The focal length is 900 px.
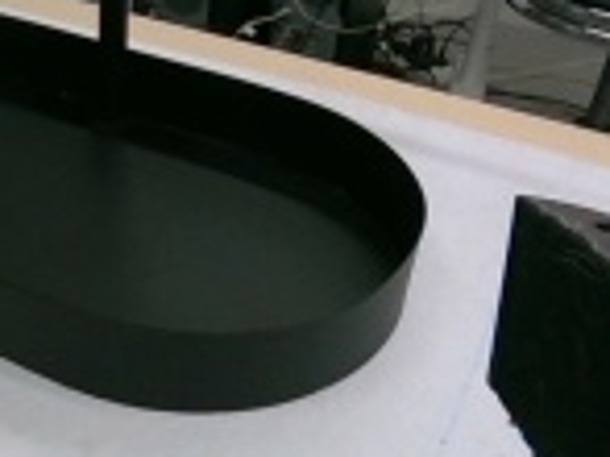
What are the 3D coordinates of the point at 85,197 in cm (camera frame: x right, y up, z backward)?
(-8.2, 1.2, -33.2)

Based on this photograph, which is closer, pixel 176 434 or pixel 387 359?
pixel 176 434

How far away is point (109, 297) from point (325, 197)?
10.0 centimetres

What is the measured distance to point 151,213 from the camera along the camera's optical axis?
32.8 cm

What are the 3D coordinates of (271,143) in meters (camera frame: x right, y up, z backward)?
(-0.014, 0.033, -0.361)

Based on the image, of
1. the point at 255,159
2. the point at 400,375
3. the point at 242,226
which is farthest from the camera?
the point at 255,159

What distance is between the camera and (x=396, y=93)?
0.48m

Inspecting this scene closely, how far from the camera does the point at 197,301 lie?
28.9cm

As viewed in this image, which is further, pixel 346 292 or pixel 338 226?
pixel 338 226

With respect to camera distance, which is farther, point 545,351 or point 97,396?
point 97,396

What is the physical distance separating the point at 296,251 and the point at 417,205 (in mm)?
45

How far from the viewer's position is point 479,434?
258mm

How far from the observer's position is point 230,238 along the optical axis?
1.054ft

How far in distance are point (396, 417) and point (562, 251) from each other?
16.2 cm

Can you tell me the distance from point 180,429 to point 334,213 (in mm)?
125

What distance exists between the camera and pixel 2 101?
1.268 ft

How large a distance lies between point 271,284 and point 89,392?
8.0cm

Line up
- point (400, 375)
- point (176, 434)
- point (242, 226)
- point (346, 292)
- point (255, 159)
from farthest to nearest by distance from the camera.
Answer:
point (255, 159) > point (242, 226) > point (346, 292) > point (400, 375) > point (176, 434)

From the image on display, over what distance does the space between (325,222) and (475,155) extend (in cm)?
9.5

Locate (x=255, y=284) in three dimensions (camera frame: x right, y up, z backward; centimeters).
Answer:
(-1.7, -1.9, -30.2)

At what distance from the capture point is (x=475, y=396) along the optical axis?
27.2cm

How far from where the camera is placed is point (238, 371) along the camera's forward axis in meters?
0.24

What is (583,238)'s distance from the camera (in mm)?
103
